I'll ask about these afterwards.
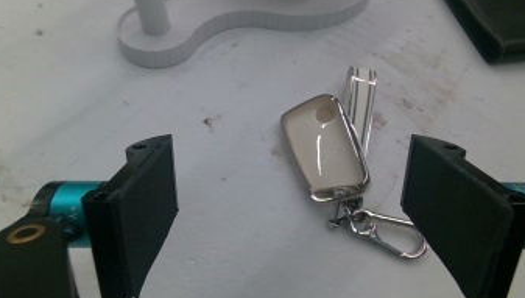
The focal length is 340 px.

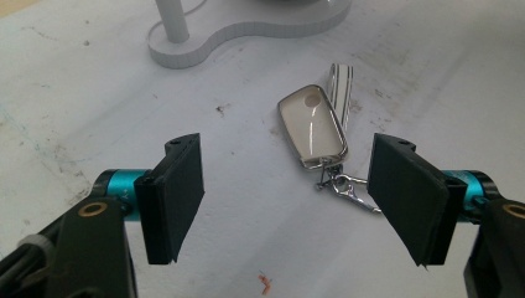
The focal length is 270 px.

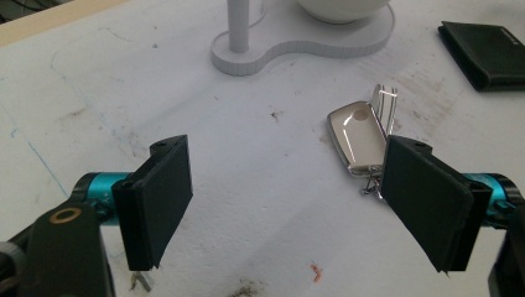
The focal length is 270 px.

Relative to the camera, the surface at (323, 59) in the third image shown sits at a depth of 303 mm.
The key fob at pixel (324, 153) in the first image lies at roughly 200 mm from the camera.
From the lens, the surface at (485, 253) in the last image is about 200 mm away.
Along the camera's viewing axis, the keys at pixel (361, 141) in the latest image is 222 mm out.
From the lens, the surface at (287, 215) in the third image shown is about 202 mm away.
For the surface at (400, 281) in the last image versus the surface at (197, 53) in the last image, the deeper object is the surface at (197, 53) in the last image.
